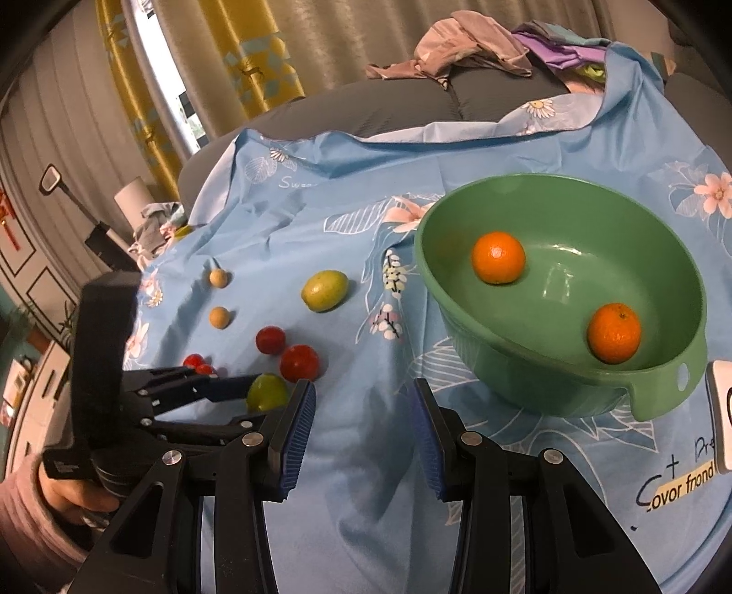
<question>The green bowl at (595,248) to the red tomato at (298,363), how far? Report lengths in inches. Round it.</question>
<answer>about 11 in</answer>
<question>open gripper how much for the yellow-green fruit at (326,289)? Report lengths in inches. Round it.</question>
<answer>about 2 in</answer>
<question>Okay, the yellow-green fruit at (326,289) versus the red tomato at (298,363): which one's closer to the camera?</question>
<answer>the red tomato</answer>
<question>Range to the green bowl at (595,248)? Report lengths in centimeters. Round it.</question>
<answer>about 19 cm</answer>
